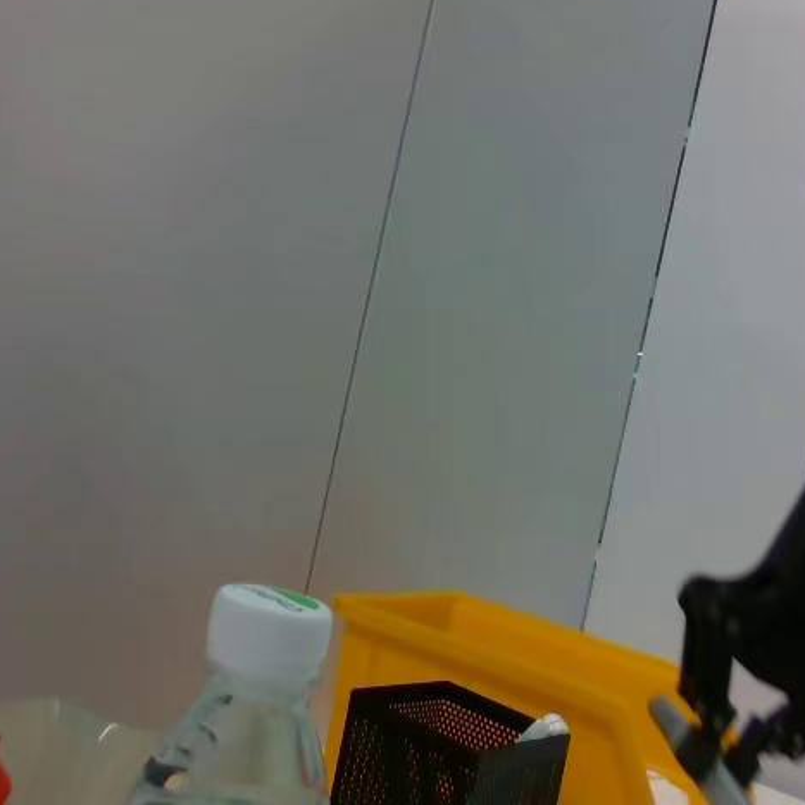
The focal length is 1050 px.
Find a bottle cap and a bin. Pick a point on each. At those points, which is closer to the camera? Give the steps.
Bottle cap: pixel (266, 631), depth ≈ 26.1 cm
Bin: pixel (381, 654), depth ≈ 59.7 cm
Depths: 26.1 < 59.7
Answer: bottle cap
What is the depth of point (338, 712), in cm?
61.5
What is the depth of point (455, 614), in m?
0.712
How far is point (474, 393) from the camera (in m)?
0.796
